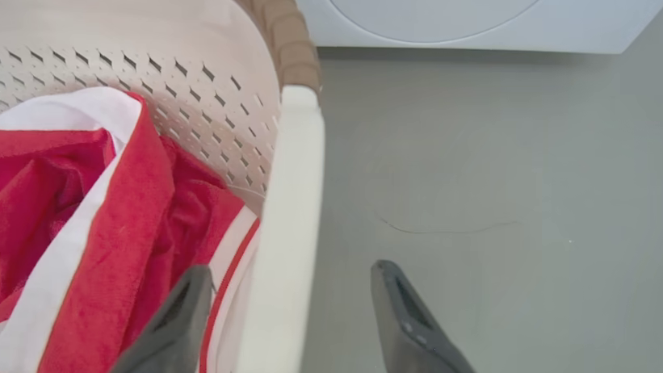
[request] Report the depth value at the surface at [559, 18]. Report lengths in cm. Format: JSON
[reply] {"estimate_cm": 18.2}
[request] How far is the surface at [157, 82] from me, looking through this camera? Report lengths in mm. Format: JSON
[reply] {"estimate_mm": 151}
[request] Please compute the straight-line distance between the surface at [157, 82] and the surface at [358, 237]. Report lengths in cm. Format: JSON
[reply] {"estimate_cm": 13.5}
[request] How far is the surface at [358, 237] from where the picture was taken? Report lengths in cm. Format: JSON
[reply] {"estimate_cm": 22.8}
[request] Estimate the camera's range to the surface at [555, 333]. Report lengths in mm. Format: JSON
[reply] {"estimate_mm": 202}
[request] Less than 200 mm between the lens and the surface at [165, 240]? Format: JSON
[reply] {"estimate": true}
